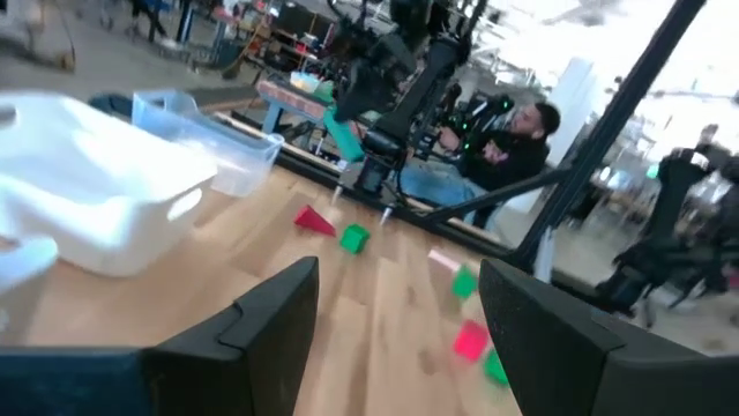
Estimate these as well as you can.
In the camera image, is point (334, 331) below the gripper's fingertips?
Yes
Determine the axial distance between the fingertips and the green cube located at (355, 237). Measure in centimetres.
40.9 cm
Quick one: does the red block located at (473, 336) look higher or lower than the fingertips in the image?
Lower
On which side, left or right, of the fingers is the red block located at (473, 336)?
Right
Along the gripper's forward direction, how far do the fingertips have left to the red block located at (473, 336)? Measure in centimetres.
25.8 cm
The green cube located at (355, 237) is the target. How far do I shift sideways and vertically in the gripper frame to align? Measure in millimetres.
Left 37 mm / down 168 mm
